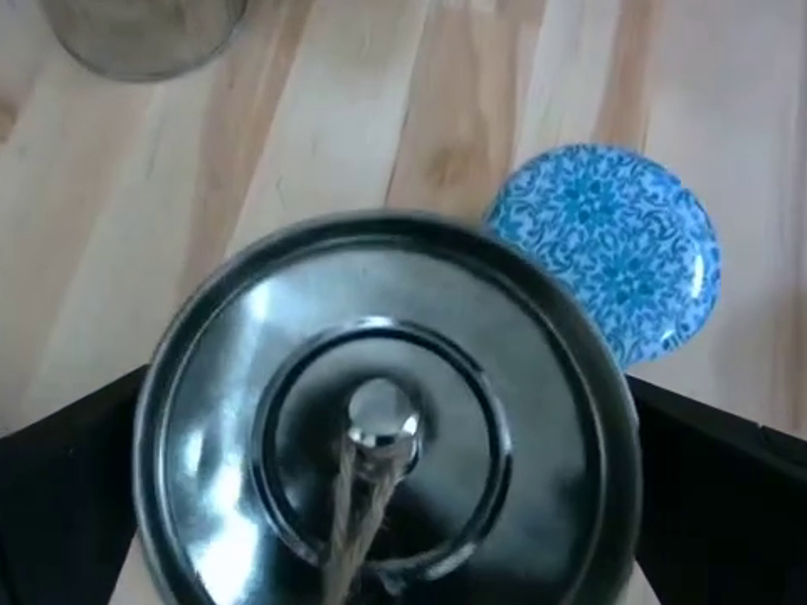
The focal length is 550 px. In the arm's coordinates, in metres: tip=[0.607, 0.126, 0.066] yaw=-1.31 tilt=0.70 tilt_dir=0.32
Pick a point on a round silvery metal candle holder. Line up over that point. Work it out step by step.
Round silvery metal candle holder: at (380, 419)
Going straight down, the gripper lands at: (381, 393)
Offset right in the image: about -0.002 m
Offset up in the image: about -0.010 m
Image right, in the arm's axes = (cos(yaw), sin(yaw)) = (cos(-1.31), sin(-1.31)) = (0.258, -0.966)
Image up, in the arm's axes = (-sin(yaw), cos(yaw)) = (0.966, 0.258)
Move = offset right * image right + offset up * image up = -0.002 * (0.258, -0.966) + (-0.010) * (0.966, 0.258) = (-0.010, -0.001) m
New position = tip + move = (0.607, 0.126) + (-0.010, -0.001) = (0.597, 0.125) m
Distance to move = sqrt((-0.010)^2 + (-0.001)^2) = 0.010 m
Lined up before the move (within 0.02 m)? 0.010 < 0.02, so yes
